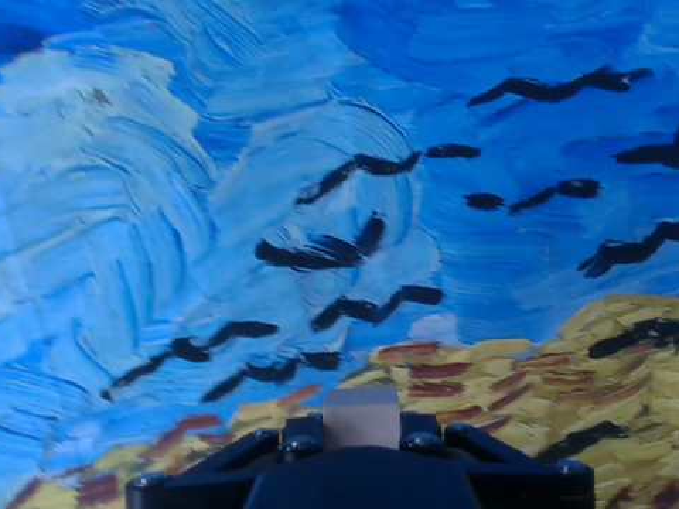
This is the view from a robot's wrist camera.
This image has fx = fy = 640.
1. point x=248, y=263 further than 180 millimetres from cam
Yes.
2. Camera distance of point x=190, y=246?
The camera is 346 millimetres from point x=190, y=246.
3. What's the camera depth reading for point x=505, y=168?
Somewhere near 338 millimetres.
4. Does point x=644, y=151 fall at a range of less than 210 millimetres from the camera?
No.
5. Can you estimate how far point x=190, y=246 is from point x=352, y=209?
Estimated: 89 millimetres.
